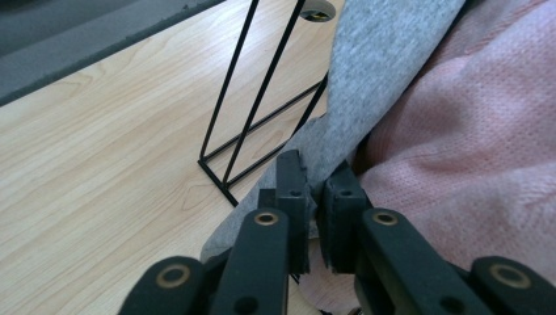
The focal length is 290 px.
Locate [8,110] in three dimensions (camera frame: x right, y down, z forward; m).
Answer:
(-0.236, -0.041, 0.248)

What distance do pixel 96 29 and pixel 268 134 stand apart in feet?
4.251

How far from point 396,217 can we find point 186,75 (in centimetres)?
25.9

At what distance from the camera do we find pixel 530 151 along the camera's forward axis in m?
0.071

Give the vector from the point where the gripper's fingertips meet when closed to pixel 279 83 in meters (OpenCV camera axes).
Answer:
(-0.008, -0.080, 0.167)

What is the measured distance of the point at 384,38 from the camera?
0.080 m

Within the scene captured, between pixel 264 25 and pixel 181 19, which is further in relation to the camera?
pixel 181 19

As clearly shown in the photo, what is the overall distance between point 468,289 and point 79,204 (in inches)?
9.50

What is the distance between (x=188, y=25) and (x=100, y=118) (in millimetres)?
145

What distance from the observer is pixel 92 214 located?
205mm

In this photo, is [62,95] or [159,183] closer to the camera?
[159,183]

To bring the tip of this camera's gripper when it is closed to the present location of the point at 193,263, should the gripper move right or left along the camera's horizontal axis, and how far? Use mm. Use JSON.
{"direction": "left", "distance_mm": 27}

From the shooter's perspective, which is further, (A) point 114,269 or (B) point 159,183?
(B) point 159,183

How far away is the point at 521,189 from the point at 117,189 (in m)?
0.235

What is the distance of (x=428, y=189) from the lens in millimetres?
92

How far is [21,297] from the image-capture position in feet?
0.583

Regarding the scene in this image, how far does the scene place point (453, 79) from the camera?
0.086 metres

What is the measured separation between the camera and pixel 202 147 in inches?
8.64

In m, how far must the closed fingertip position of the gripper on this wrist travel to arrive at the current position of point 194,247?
0.121

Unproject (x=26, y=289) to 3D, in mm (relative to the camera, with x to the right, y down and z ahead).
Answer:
(-160, 84, 180)

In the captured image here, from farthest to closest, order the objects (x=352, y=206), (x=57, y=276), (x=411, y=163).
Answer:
(x=57, y=276), (x=411, y=163), (x=352, y=206)

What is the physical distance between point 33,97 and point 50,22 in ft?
4.194

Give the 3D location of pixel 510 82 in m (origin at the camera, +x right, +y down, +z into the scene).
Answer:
(0.060, -0.020, 0.073)

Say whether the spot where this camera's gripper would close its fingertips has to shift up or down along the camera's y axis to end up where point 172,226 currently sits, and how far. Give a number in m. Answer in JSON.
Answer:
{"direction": "down", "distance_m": 0.042}

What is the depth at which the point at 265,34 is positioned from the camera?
1.039 feet

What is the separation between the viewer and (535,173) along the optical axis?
0.067 meters

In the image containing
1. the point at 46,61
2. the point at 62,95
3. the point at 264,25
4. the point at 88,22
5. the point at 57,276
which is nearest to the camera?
the point at 57,276
